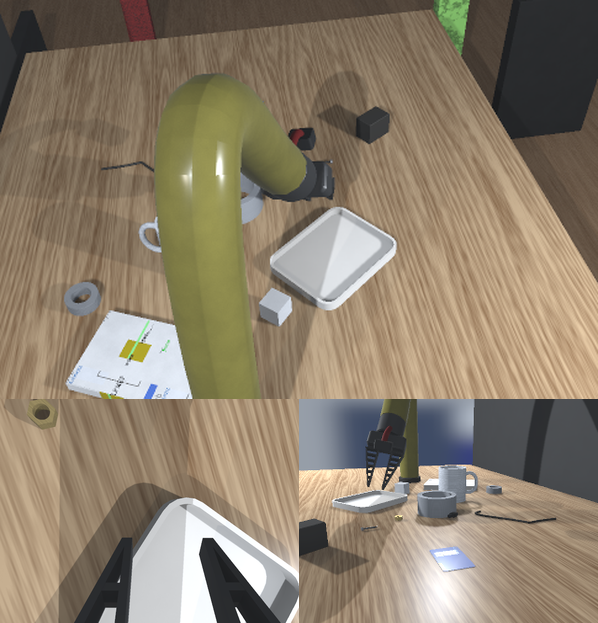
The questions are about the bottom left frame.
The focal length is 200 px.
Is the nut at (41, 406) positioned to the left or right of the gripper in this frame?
left
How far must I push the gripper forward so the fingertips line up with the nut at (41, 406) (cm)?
about 8.6cm
